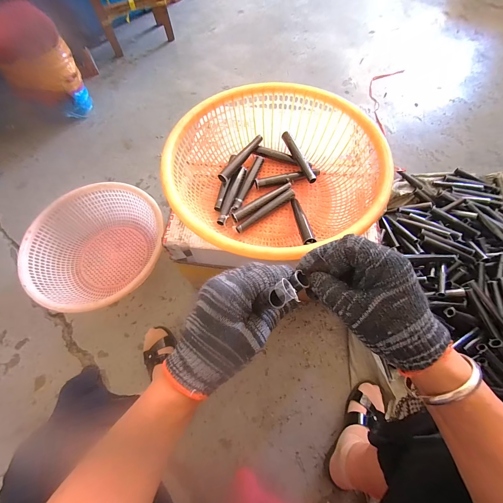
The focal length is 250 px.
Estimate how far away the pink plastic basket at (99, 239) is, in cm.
78.2
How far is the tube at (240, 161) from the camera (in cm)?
57.2
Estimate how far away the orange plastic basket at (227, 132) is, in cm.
51.2
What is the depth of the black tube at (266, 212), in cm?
53.3
